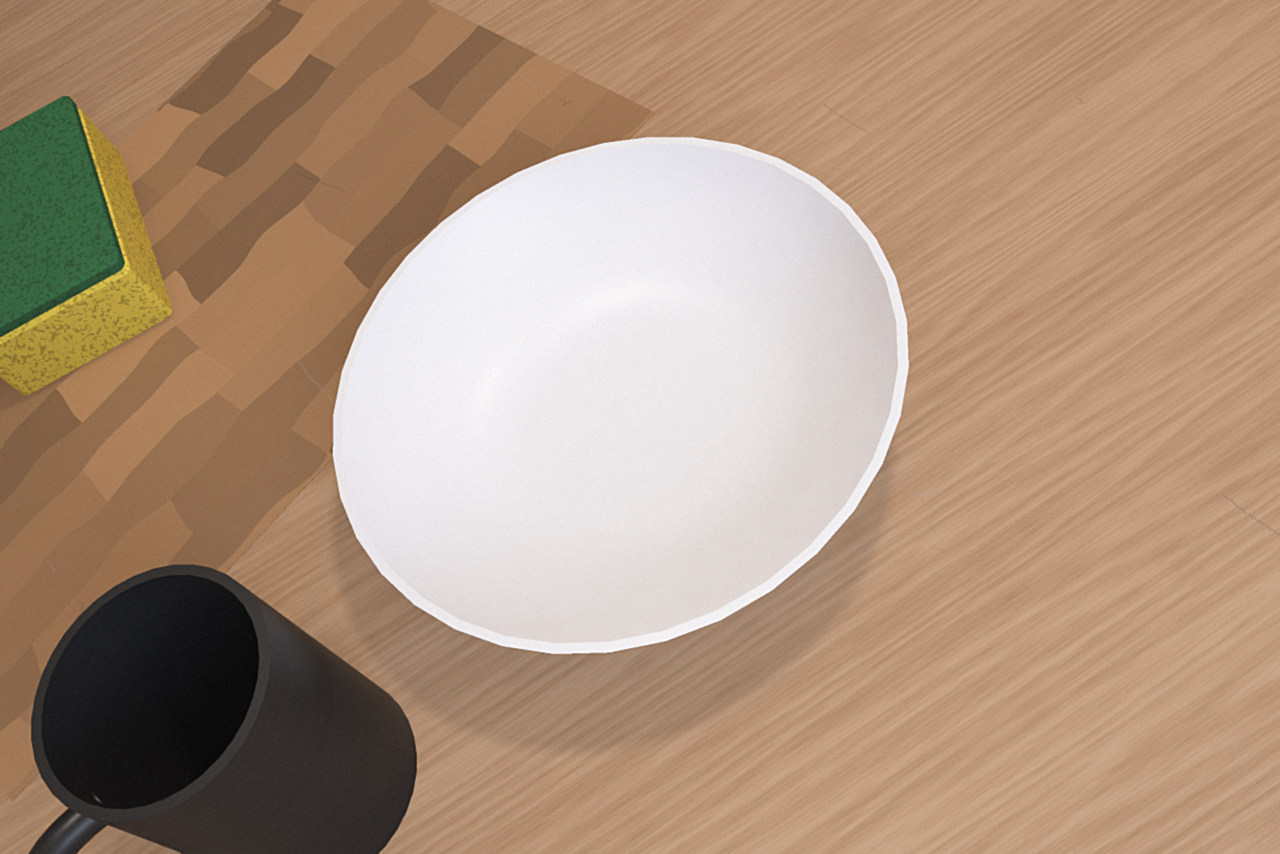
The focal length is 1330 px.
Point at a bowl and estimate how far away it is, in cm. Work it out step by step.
Location: (620, 395)
Opposite edges: (361, 543), (879, 247)
Size in pixels = √((879 − 361)² + (543 − 247)²) = 597 px
Actual size ≈ 18.3 cm
Distance from the camera = focal length × actual size / size in pixels = 1330 × 18.3 / 597 = 40.8 cm
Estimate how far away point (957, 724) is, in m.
0.372
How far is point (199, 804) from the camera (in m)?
0.324
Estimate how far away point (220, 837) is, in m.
0.342
